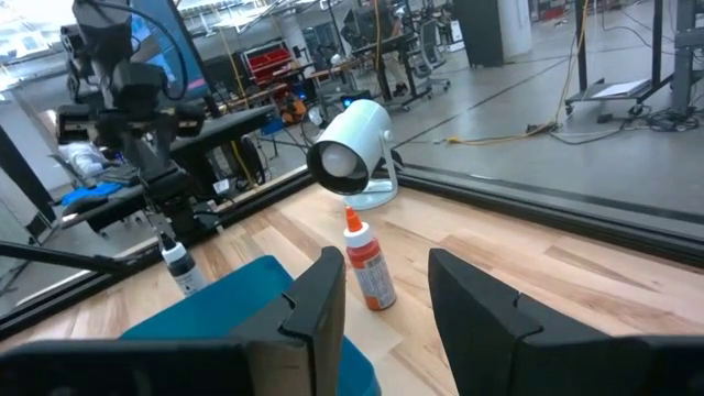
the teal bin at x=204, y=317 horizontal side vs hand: left
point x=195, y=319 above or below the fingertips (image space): below
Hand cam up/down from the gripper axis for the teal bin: down
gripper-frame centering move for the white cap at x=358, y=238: left: 6 mm, down: 106 mm
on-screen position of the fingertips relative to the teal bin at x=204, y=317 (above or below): above
